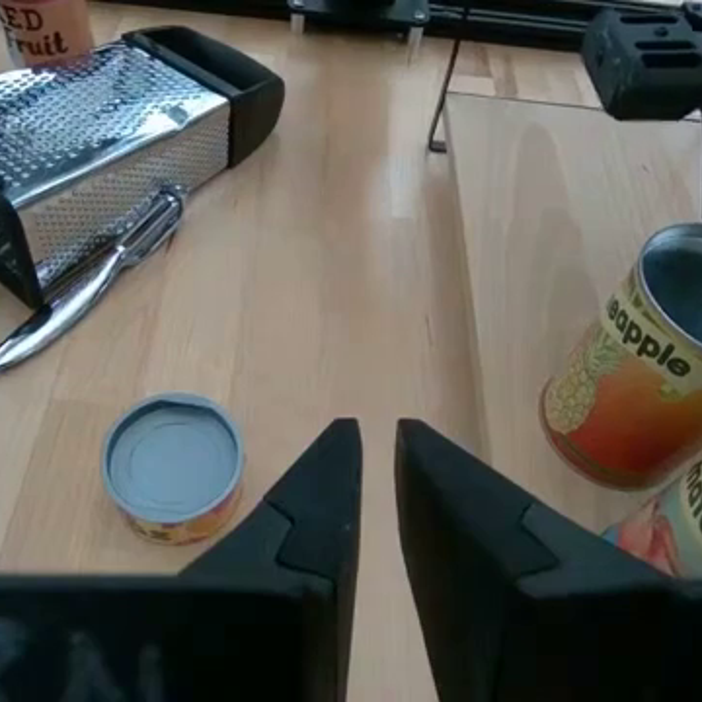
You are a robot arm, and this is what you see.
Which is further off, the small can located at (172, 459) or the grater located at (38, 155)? The grater.
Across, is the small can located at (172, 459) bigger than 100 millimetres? Nope
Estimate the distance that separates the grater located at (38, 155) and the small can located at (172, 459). About 0.184 metres.
